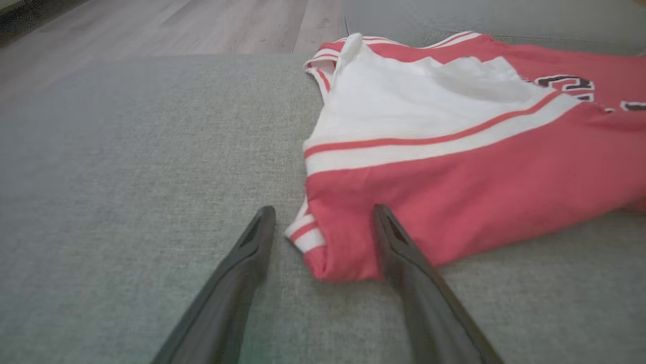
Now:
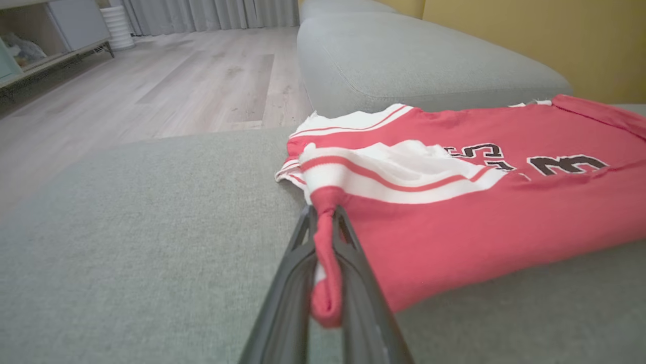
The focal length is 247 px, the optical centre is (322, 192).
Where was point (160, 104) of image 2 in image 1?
[185, 28]
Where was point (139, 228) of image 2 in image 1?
[94, 171]
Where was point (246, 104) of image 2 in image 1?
[276, 36]
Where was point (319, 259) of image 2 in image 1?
moved
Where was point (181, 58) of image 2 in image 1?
out of view
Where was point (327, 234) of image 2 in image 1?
moved
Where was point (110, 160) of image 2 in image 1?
[91, 77]
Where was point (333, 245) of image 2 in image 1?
moved
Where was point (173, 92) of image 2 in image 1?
[199, 16]
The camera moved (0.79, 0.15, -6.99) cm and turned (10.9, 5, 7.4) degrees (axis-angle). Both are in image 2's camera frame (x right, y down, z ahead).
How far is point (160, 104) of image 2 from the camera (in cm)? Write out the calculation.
Same point in image 1: (185, 28)
Lens distortion: small
Without the rotation = (185, 28) rotated by (-10.9, -5, -7.4) degrees = (154, 101)
Shift in x = 154 − 160 = -6 px, too small to triangulate
Depth by eye ≈ 129.5 cm
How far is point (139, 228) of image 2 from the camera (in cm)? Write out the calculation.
Same point in image 1: (94, 171)
Lens distortion: too large to triangulate
Depth by eye ≈ 18.6 cm
